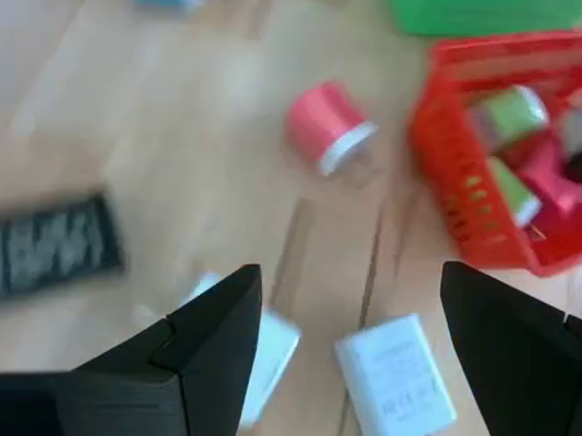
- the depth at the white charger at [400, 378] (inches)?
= 6.6
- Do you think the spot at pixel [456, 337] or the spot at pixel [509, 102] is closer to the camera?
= spot at pixel [456, 337]
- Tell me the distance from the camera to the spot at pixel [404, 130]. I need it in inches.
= 9.2
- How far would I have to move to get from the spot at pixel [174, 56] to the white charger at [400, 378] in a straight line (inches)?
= 7.4
